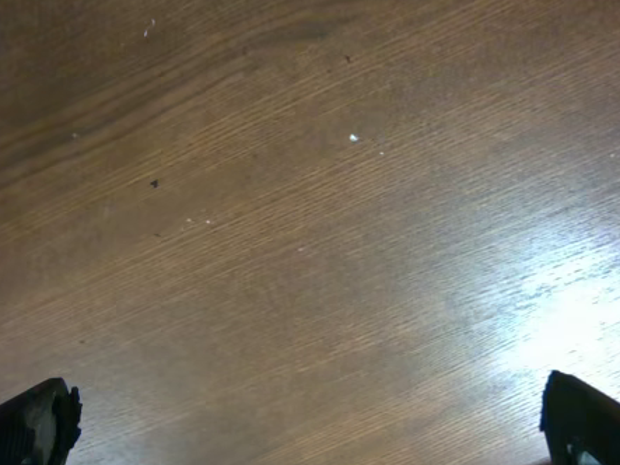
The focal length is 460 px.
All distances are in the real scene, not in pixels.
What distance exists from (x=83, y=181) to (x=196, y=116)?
0.265 feet

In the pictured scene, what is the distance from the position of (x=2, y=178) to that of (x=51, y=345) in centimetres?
11.1

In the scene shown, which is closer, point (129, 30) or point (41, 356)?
point (129, 30)

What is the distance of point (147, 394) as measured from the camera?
0.30m

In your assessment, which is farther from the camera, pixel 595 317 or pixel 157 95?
pixel 595 317

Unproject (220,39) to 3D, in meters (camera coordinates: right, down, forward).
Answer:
(-0.052, -0.111, 0.260)

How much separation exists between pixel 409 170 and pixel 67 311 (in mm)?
233

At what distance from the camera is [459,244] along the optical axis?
0.928 ft

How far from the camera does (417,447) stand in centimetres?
30.7

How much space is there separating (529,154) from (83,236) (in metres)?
0.28

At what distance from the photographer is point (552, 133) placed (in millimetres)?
273

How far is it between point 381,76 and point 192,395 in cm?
23.4

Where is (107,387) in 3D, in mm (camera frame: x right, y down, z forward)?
(-135, 103, 295)

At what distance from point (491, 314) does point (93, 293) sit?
0.25m

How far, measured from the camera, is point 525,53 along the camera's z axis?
265 millimetres

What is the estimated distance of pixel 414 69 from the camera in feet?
0.87

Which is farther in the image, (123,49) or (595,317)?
(595,317)

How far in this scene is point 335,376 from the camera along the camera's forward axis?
0.30 metres

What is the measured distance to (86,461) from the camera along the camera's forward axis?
304mm

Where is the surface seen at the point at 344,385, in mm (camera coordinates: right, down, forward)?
(23, 101, 298)

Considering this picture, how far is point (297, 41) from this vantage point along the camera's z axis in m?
0.26
